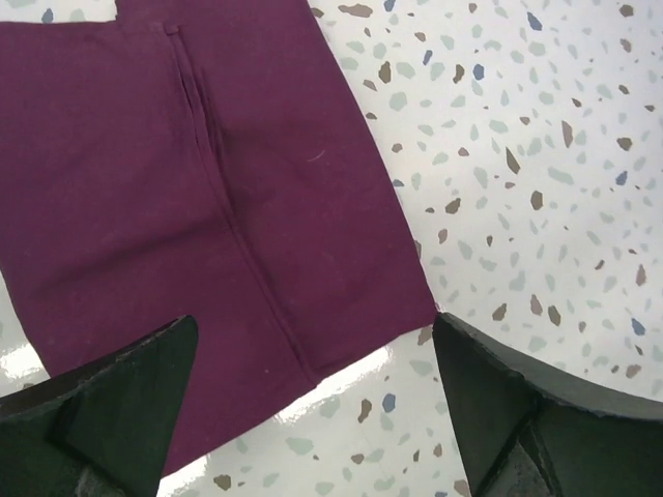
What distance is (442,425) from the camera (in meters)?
0.350

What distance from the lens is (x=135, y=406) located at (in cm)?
10.0

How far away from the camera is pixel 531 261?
0.384m

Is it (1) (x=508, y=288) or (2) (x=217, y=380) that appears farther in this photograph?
(1) (x=508, y=288)

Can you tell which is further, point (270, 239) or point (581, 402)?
point (270, 239)

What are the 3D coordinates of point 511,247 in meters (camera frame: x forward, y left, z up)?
(0.379, -0.163, 0.004)

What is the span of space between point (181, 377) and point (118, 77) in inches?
10.23

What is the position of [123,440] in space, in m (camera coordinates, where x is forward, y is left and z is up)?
(0.094, 0.051, -0.045)

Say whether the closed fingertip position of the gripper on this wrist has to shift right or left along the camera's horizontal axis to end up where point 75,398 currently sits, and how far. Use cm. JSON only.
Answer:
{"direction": "left", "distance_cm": 4.3}

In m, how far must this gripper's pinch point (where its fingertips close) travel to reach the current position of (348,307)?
0.183

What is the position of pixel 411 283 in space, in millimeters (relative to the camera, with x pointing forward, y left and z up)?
(343, -62, -27)

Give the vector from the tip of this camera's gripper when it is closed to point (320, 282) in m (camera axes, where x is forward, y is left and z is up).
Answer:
(0.175, 0.006, 0.000)

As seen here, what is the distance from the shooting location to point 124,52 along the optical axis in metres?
0.297

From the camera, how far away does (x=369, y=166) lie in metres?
0.337

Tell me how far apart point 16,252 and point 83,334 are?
0.235 ft

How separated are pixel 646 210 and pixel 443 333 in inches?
16.43

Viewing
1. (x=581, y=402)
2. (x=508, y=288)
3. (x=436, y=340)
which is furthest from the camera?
(x=508, y=288)

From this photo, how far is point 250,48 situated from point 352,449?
33.6cm

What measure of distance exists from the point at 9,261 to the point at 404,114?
322 millimetres

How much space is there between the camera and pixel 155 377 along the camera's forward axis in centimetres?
11.2

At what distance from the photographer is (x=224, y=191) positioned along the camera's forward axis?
30.4cm

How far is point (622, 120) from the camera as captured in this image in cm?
42.4

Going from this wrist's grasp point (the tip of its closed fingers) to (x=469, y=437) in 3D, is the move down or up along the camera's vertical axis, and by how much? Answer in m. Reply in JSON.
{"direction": "down", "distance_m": 0.027}

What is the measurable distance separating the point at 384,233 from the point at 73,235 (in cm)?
23.2

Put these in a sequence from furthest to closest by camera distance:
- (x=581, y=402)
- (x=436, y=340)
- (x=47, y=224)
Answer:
(x=47, y=224), (x=436, y=340), (x=581, y=402)

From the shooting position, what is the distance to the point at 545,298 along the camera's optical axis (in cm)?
38.5

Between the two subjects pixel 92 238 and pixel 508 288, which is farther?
pixel 508 288
